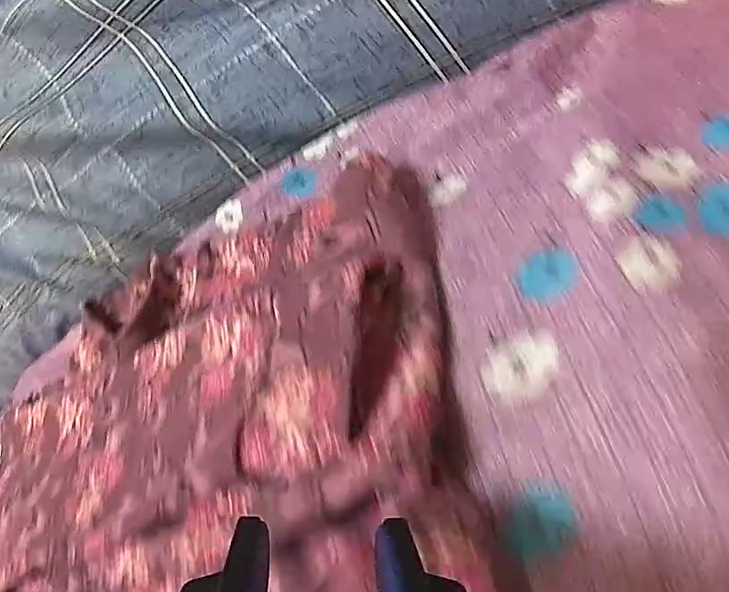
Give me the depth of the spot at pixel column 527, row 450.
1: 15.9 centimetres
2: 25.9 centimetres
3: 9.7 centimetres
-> 1: 15.9 centimetres
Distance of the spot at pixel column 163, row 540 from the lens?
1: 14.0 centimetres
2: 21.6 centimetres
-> 2: 21.6 centimetres
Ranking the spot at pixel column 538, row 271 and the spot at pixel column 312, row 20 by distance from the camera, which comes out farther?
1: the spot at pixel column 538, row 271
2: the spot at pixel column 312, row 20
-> 2: the spot at pixel column 312, row 20
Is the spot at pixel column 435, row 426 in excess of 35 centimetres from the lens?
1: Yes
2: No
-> 2: No
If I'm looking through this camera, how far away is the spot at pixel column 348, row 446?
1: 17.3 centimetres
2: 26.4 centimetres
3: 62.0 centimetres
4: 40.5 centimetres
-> 1: 17.3 centimetres
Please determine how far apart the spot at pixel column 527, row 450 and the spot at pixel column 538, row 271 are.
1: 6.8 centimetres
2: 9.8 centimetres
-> 1: 6.8 centimetres
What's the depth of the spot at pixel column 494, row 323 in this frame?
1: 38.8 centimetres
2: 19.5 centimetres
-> 2: 19.5 centimetres
